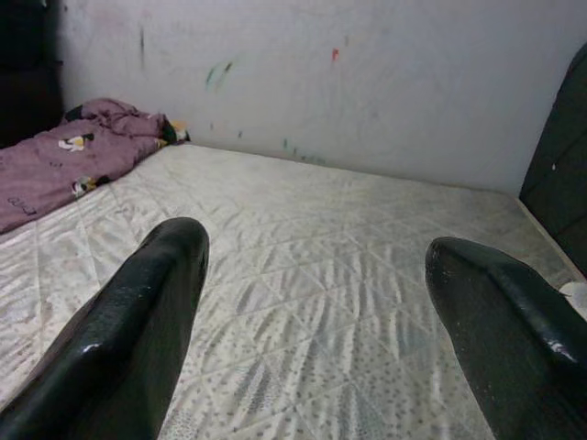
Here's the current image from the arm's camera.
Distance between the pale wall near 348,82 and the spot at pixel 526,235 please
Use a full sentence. Going straight from the pale wall near 348,82 to the spot at pixel 526,235 covers 71.0 centimeters.
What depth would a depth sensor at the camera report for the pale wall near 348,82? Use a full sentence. The z-distance from the camera to the pale wall near 348,82 is 124.4 centimeters.
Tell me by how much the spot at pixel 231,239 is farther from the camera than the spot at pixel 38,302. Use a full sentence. Seen from the camera, the spot at pixel 231,239 lies further off than the spot at pixel 38,302 by about 22.2 centimeters.
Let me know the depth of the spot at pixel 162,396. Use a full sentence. The camera sees the spot at pixel 162,396 at a depth of 7.3 centimeters.
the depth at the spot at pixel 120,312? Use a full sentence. The spot at pixel 120,312 sits 6.1 centimeters from the camera.
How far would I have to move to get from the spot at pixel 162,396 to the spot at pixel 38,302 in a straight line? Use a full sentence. Going straight from the spot at pixel 162,396 to the spot at pixel 38,302 covers 69.8 centimeters.
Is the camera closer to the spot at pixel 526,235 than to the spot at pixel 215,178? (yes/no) yes
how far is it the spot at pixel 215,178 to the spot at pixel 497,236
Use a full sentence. A straight line from the spot at pixel 215,178 to the spot at pixel 497,236 would be 82.2 centimeters long.
